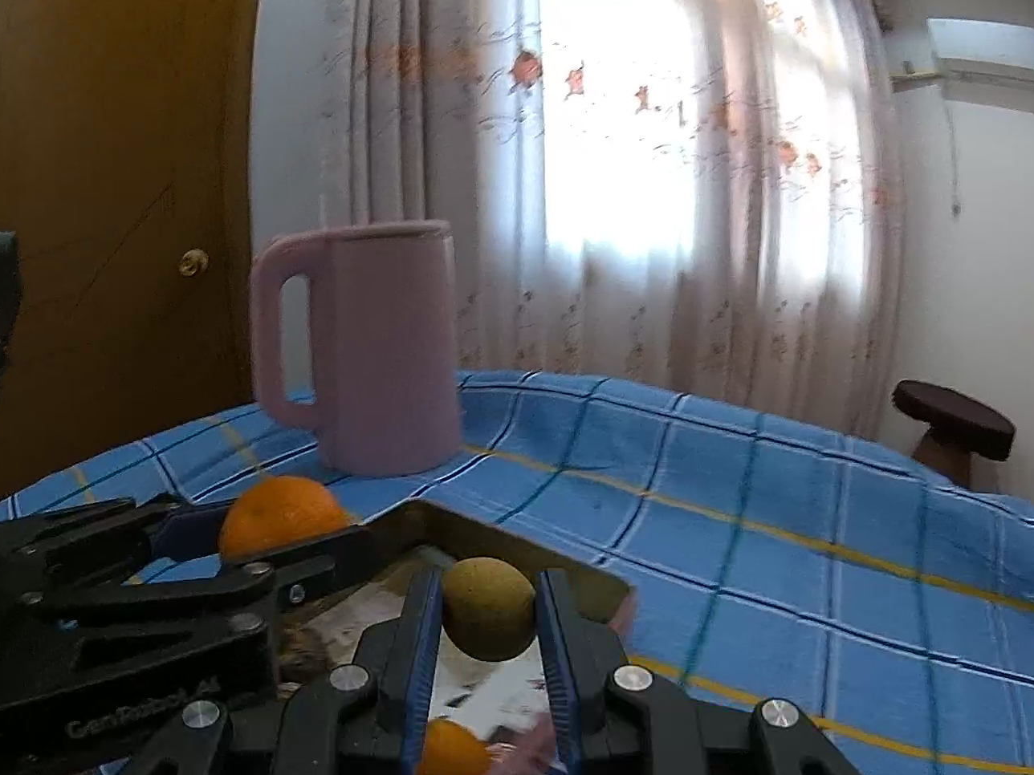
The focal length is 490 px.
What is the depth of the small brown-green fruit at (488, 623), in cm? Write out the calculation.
Actual span ~ 2.8 cm
Edges: (488, 557), (488, 662)
Span in the image = 662 - 557 = 105 px
Distance from the camera = focal length * actual span / span in the image = 490 * 2.8 / 105 = 13.1 cm
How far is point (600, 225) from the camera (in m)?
1.114
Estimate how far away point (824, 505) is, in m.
0.307
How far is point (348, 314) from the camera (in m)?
0.377
